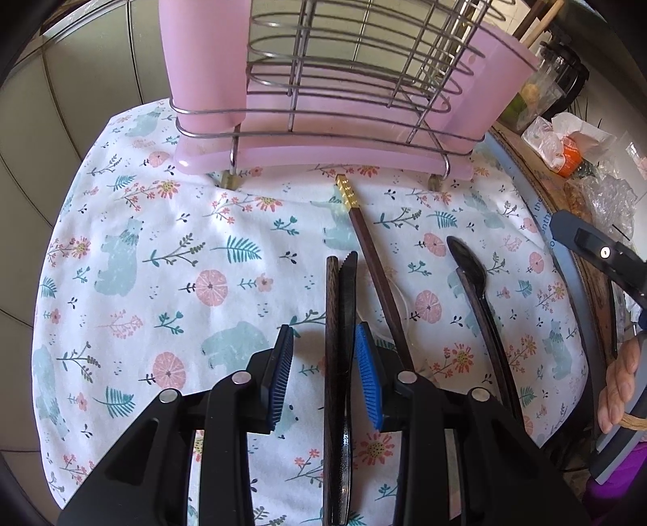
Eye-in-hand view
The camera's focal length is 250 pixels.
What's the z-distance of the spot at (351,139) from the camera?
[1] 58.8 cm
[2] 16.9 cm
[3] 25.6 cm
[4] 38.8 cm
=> [2] 16.9 cm
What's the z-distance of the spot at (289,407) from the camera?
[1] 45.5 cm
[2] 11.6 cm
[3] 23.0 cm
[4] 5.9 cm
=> [2] 11.6 cm
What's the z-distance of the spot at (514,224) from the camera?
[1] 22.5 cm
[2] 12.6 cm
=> [1] 22.5 cm
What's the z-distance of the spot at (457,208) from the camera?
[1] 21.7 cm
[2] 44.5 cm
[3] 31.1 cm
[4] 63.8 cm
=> [1] 21.7 cm
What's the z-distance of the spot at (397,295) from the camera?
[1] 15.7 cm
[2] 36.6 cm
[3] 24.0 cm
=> [1] 15.7 cm
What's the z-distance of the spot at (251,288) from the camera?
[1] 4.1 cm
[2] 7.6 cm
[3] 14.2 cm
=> [3] 14.2 cm
